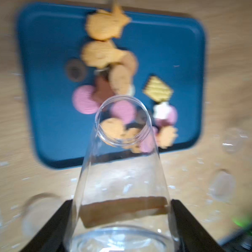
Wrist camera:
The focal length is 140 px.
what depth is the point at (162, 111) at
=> About 26.3 centimetres.
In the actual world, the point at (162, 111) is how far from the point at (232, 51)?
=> About 20.3 centimetres.
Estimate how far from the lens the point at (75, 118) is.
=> About 22.4 centimetres.
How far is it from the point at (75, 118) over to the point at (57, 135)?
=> About 3.8 centimetres.
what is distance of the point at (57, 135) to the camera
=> About 21.9 centimetres.
